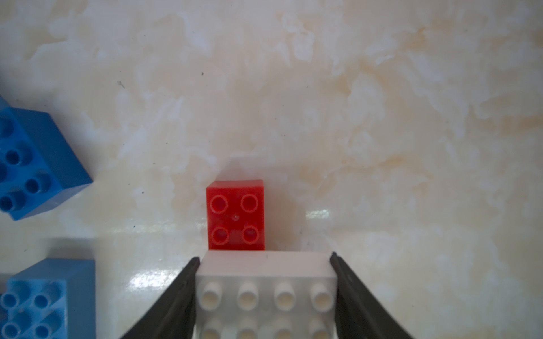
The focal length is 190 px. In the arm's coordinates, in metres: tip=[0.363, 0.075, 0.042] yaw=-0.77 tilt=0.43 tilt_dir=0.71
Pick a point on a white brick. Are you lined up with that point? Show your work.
White brick: at (266, 290)
Where the gripper would land: (266, 272)
Offset right in the picture ~ -0.001 m
Offset up in the picture ~ 0.004 m
Picture right, in the arm's axes = (cos(yaw), sin(yaw)) = (cos(-0.77), sin(-0.77)) = (0.718, -0.696)
Picture up, in the arm's axes = (-sin(yaw), cos(yaw)) = (0.696, 0.718)
Move = offset right * picture right + offset up * picture up = -0.001 * (0.718, -0.696) + 0.004 * (0.696, 0.718) = (0.002, 0.004) m
New position = tip + move = (0.363, 0.075) + (0.002, 0.004) = (0.365, 0.079) m
Length of the move = sqrt(0.002**2 + 0.004**2) = 0.004 m
Lined up (within 0.02 m)? 0.004 < 0.02, so yes
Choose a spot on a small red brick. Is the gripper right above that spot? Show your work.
Small red brick: at (235, 215)
Where the gripper would land: (266, 272)
Offset right in the picture ~ -0.017 m
Offset up in the picture ~ 0.024 m
Picture right, in the arm's axes = (cos(yaw), sin(yaw)) = (cos(-0.77), sin(-0.77)) = (0.718, -0.696)
Picture up, in the arm's axes = (-sin(yaw), cos(yaw)) = (0.696, 0.718)
Move = offset right * picture right + offset up * picture up = -0.017 * (0.718, -0.696) + 0.024 * (0.696, 0.718) = (0.004, 0.029) m
New position = tip + move = (0.363, 0.075) + (0.004, 0.029) = (0.367, 0.104) m
Length of the move = sqrt(0.004**2 + 0.029**2) = 0.029 m
Lined up (within 0.02 m)? 0.029 >= 0.02, so no
